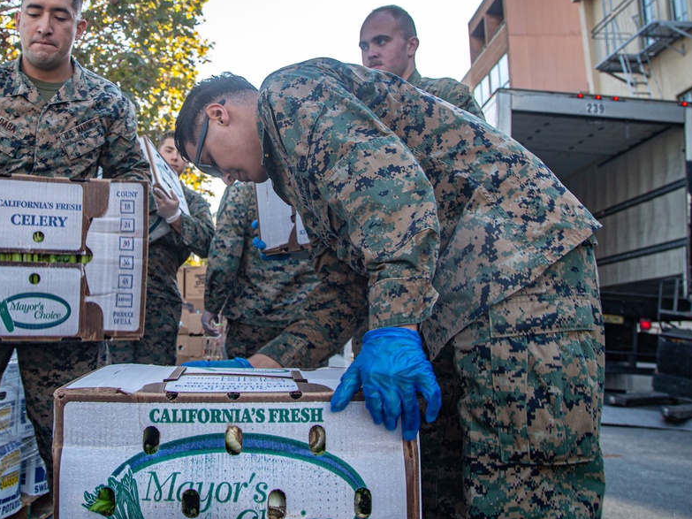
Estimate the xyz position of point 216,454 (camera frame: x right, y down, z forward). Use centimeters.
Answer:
(-26, 39, 123)

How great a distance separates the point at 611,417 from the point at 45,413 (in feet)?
19.1

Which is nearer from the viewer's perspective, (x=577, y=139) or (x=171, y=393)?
(x=171, y=393)

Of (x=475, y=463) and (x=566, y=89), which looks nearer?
(x=475, y=463)

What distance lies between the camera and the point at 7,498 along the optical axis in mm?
2672

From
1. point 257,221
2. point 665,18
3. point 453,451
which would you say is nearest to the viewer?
point 453,451

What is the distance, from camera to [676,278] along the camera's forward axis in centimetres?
755

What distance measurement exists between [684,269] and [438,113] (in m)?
6.81

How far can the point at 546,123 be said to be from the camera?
25.8 ft

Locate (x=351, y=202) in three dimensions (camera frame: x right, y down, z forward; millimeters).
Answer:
(11, -125, 1342)

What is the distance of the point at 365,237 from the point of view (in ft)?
4.33

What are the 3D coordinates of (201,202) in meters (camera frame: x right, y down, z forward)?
(-0.94, -0.38, 3.99)

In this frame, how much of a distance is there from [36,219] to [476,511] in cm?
155

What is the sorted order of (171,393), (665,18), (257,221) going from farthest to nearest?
(665,18), (257,221), (171,393)

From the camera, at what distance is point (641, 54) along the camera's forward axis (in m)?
13.7

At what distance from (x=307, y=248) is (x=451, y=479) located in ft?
4.88

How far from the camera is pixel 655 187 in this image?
836 cm

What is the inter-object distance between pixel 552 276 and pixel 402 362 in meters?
0.45

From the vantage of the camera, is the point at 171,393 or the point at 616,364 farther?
the point at 616,364

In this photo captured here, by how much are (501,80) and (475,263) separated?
2238cm

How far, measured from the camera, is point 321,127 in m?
1.40

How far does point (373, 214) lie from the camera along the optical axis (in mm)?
1317

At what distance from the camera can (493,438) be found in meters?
1.39
